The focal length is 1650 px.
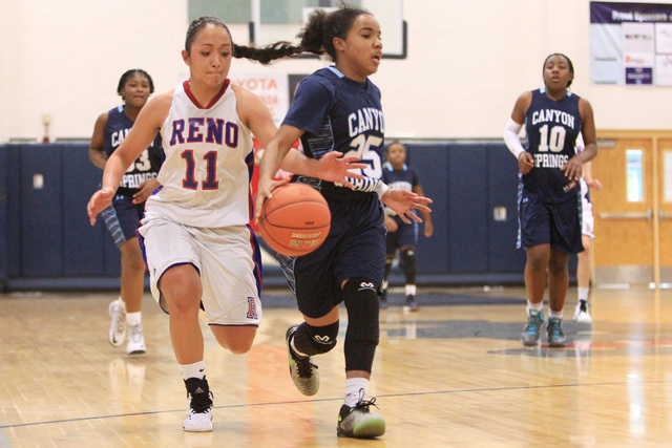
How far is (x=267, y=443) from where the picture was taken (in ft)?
20.9

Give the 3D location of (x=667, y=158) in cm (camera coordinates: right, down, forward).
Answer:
(527, -103, 2620)

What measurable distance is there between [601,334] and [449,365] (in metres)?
3.57

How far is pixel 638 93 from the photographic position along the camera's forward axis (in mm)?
25818

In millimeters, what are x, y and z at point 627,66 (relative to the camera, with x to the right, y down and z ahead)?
(4538, -2453, 25675)

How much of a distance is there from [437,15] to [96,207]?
19106 mm

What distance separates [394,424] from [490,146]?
60.6ft

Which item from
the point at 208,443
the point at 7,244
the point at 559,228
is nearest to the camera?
the point at 208,443

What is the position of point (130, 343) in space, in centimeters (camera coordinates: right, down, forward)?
(-145, 85, 1167)

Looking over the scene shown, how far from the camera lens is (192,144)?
23.4 ft

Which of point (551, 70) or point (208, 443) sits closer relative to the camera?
point (208, 443)

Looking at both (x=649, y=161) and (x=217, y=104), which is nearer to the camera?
(x=217, y=104)

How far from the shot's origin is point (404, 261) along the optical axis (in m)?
18.9

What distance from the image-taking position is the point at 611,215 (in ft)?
84.6

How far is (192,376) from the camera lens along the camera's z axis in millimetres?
6947

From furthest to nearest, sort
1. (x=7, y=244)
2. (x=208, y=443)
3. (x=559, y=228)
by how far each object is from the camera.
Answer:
1. (x=7, y=244)
2. (x=559, y=228)
3. (x=208, y=443)

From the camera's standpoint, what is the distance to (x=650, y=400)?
7.82 metres

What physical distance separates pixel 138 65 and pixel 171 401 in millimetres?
16775

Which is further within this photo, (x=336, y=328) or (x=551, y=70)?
(x=551, y=70)

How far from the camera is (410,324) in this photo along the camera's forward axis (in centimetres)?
1558

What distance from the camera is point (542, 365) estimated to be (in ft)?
33.4

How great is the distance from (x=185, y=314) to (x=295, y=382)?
124 centimetres

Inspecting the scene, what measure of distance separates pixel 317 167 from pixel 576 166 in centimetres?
483
